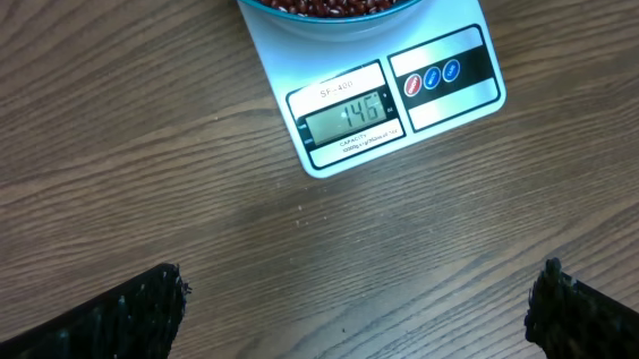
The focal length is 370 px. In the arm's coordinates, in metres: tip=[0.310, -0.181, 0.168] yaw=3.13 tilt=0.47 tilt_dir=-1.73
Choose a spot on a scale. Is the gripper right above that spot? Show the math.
Scale: pixel (374, 93)
Going straight down, the gripper lands at: (344, 205)
Error right in the picture ≈ 0.019 m
Error up in the picture ≈ 0.078 m
Picture right, in the arm's axes = (cos(yaw), sin(yaw)) = (cos(3.13), sin(3.13)) = (-1.000, 0.012)
Picture up, in the arm's axes = (-sin(yaw), cos(yaw)) = (-0.012, -1.000)
Move = error right × picture right + error up × picture up = 0.019 × (-1.000, 0.012) + 0.078 × (-0.012, -1.000) = (-0.020, -0.078) m
New position = tip + move = (0.310, -0.181) + (-0.020, -0.078) = (0.290, -0.259) m
Distance to move = √((-0.020)² + (-0.078)²) = 0.081 m
Lined up (within 0.02 m)? 0.081 ≥ 0.02, so no
